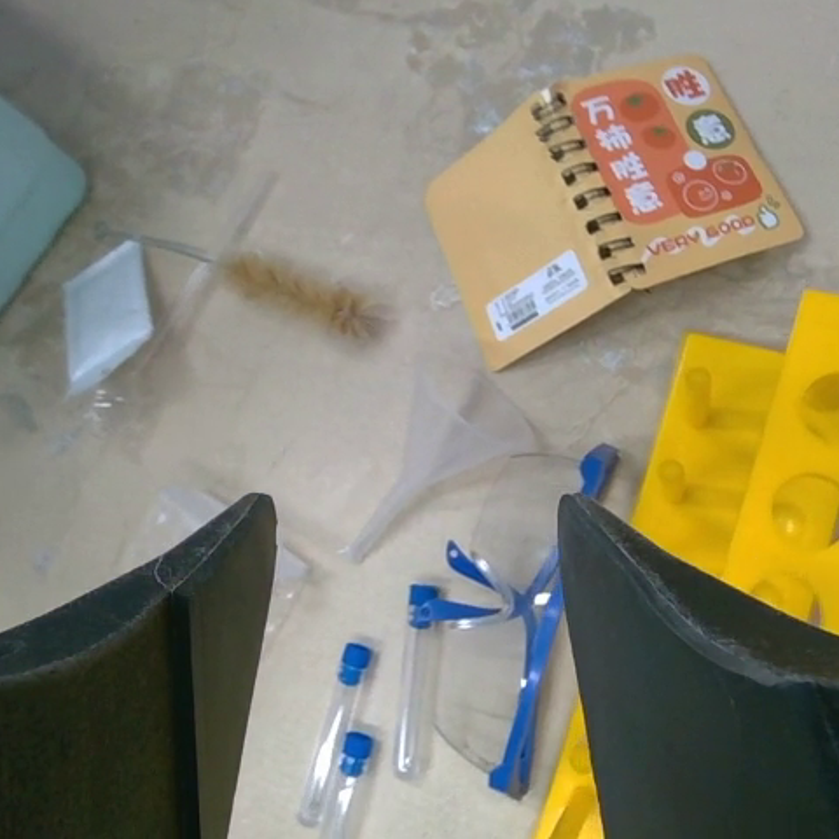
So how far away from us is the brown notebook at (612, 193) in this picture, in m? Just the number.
0.320
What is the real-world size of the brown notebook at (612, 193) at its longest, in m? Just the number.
0.144
